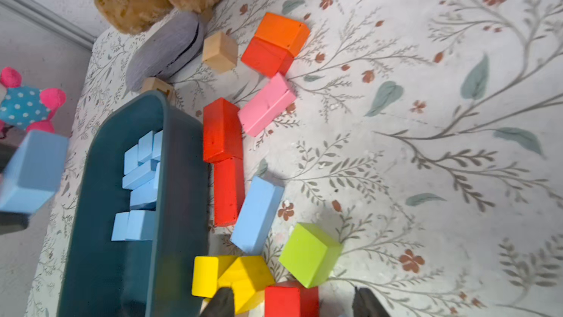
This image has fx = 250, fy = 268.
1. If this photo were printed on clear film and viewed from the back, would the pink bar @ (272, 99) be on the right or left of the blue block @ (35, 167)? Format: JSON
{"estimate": "left"}
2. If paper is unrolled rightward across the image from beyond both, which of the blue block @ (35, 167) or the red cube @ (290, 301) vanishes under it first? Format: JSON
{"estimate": "the blue block"}
